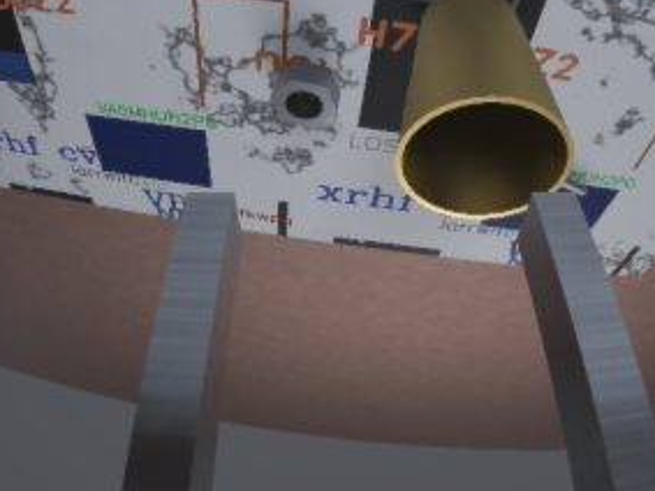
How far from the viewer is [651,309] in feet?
7.49

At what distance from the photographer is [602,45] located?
11.98 inches

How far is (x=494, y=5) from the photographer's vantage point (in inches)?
10.67

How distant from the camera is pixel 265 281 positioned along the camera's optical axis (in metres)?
2.35

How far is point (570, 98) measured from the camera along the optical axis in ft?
1.13

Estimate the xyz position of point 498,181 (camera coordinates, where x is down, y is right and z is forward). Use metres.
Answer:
(-0.032, 0.091, 0.287)

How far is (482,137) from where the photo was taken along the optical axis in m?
0.30

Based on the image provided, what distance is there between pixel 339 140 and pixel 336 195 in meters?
0.07

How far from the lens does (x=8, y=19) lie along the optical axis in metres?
0.34

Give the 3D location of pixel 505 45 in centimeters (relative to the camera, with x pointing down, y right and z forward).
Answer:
(-9.3, 8.4, 24.4)

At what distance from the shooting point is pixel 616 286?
212.9 cm
